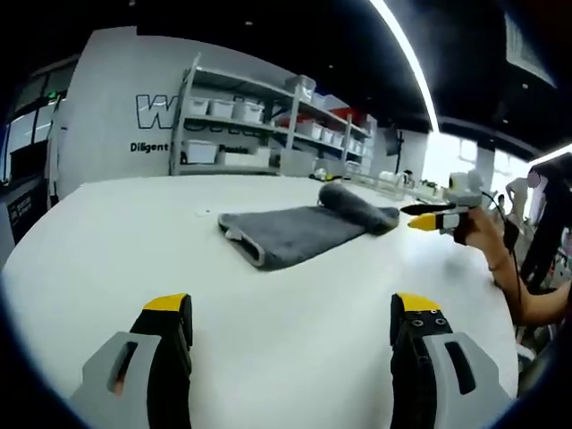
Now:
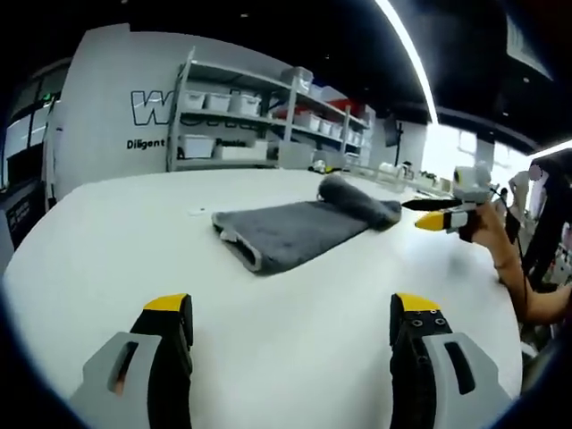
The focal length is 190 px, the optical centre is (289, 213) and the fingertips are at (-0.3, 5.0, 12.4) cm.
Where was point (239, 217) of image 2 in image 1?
[243, 218]
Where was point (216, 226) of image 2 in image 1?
[222, 226]
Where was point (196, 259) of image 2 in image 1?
[201, 256]
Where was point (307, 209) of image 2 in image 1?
[307, 214]
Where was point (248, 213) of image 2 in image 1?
[252, 215]
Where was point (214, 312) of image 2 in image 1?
[215, 307]
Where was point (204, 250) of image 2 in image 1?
[208, 249]
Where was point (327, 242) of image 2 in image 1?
[326, 243]
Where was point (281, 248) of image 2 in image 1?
[283, 246]
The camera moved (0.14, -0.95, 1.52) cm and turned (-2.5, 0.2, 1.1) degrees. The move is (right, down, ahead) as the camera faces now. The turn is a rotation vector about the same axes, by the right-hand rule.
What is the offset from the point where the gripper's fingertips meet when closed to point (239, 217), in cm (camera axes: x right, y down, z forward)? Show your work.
Match in image 1: (243, 218)
Lens distortion: small
Without the rotation = (243, 218) rotated by (2.5, -0.2, -1.1) degrees = (242, 211)
Shift in y = 211 - 217 = -6 px, too small to triangulate
Estimated depth ≈ 28.7 cm
Right of the camera ≈ -7.8 cm
Down from the camera ≈ 0.6 cm
From the fingertips = (right, down, depth) - fingertips = (-7.8, 0.6, 28.7) - (-0.3, 5.0, 12.4) = (-7.5, -4.4, 16.3) cm
Would the fingertips close on that exact spot? no
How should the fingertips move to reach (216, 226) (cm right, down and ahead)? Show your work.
Match in image 1: (222, 226)
Lens distortion: small
Without the rotation = (222, 226) rotated by (2.5, -0.2, -1.1) degrees = (222, 219)
Shift in y = 219 - 226 = -7 px, too small to triangulate
Estimated depth ≈ 28.2 cm
Right of the camera ≈ -11.4 cm
Down from the camera ≈ 2.0 cm
From the fingertips = (right, down, depth) - fingertips = (-11.4, 2.0, 28.2) - (-0.3, 5.0, 12.4) = (-11.1, -3.0, 15.8) cm
Would the fingertips close on that exact spot? no
